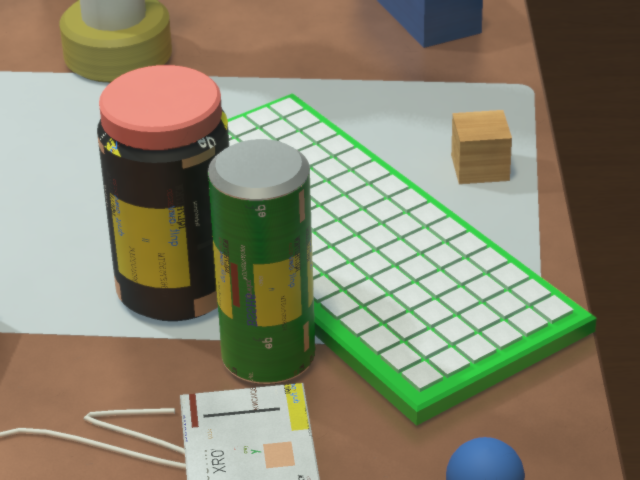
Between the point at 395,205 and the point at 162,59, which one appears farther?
the point at 162,59

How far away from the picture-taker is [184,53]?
1.248m

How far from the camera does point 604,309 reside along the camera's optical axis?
7.934 feet

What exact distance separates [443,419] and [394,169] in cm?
21.9

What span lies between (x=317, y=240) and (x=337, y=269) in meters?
0.031

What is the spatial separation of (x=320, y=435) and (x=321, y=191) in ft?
0.663

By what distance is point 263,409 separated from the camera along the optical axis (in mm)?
832

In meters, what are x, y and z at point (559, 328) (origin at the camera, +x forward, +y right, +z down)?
(0.971, 0.135, 0.050)

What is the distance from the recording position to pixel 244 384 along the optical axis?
96.1cm

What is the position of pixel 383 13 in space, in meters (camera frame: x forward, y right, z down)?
(1.288, 0.047, -0.169)

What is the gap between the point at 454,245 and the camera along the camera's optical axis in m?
1.030

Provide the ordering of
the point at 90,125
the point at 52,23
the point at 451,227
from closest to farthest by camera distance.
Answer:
the point at 451,227 → the point at 90,125 → the point at 52,23

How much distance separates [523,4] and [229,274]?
1.545 feet

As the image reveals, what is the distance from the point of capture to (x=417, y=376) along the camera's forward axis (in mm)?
937

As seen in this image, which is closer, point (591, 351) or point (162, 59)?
point (591, 351)

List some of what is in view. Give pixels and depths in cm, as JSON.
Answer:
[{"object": "can", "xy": [263, 259], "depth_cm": 90.2}, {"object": "jar", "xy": [161, 188], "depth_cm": 94.1}]

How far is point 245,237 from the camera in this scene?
2.934 ft

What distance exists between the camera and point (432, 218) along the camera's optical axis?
1.052 m
